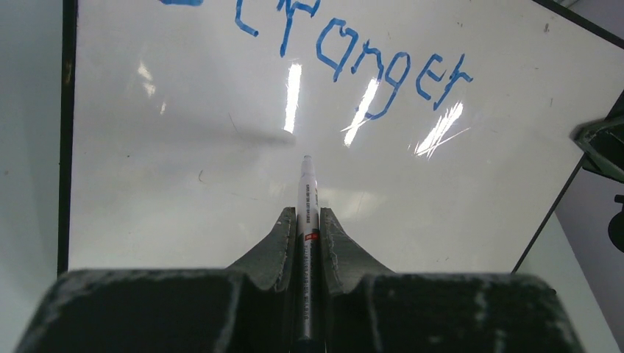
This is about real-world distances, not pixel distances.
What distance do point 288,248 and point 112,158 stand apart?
15.4 cm

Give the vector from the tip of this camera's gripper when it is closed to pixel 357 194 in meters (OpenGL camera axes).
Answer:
(0.036, 0.005, -0.103)

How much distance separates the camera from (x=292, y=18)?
0.616 ft

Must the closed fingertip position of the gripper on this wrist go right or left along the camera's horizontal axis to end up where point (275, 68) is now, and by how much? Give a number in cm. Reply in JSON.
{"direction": "left", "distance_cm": 2.2}

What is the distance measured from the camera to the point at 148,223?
0.704 feet

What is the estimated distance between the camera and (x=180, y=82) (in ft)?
0.609

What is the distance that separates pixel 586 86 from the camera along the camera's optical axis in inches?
10.73

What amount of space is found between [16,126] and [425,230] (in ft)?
1.196

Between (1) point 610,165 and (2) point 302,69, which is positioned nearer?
(2) point 302,69

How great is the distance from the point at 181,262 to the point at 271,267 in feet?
0.594

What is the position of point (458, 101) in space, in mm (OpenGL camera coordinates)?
(111, 59, -243)

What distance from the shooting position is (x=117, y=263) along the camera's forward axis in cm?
22.0

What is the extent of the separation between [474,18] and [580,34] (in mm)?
104

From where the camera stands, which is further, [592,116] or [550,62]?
[592,116]

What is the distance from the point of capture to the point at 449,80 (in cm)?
23.4

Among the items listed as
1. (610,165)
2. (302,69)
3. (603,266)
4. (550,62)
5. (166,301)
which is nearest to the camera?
(166,301)

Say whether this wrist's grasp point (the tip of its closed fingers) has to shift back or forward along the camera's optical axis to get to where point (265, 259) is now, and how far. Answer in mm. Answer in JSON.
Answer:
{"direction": "back", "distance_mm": 63}

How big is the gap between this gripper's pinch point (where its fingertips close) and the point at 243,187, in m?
0.089

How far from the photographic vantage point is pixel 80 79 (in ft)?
0.560

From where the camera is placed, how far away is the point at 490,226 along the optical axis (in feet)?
1.022

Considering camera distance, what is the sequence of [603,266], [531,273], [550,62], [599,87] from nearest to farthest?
[550,62], [599,87], [531,273], [603,266]

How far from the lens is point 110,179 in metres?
0.196

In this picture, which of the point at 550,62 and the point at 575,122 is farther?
the point at 575,122

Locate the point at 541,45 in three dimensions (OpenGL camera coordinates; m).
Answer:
(0.176, 0.102, -0.243)

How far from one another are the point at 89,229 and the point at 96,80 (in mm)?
97

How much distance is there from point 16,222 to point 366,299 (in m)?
0.314

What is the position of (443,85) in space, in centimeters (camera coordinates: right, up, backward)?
(9.6, 6.8, -23.4)
